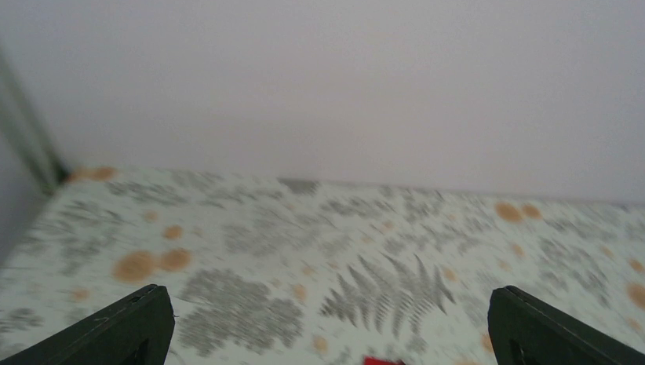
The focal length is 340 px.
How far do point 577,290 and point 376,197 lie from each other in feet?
0.90

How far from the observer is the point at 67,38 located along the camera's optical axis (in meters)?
0.33

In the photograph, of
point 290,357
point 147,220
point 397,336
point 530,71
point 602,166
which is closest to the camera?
point 290,357

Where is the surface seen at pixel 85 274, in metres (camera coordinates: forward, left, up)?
(0.348, 0.245, -0.095)

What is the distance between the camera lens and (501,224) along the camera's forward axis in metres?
0.48

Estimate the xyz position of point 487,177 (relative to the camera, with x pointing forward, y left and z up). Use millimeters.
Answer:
(494, -242, 7)

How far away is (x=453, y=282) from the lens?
399 millimetres

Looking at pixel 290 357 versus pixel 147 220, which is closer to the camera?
pixel 290 357

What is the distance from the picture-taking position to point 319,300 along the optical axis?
36.3 cm

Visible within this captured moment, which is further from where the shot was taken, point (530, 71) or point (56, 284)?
point (530, 71)

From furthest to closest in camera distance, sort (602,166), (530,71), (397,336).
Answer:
(602,166) → (530,71) → (397,336)

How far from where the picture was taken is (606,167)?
484mm

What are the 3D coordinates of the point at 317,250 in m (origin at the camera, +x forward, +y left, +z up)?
(0.407, 0.006, -0.081)

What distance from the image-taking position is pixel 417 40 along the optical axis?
342 millimetres

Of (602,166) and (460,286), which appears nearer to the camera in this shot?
(460,286)

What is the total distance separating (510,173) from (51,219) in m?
0.60

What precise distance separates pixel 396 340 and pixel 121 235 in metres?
0.32

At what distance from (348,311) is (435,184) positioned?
240 mm

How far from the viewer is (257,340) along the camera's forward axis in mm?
325

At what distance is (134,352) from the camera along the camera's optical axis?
0.267ft

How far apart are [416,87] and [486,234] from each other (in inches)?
8.93

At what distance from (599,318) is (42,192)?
69.1 centimetres

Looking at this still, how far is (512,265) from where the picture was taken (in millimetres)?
428
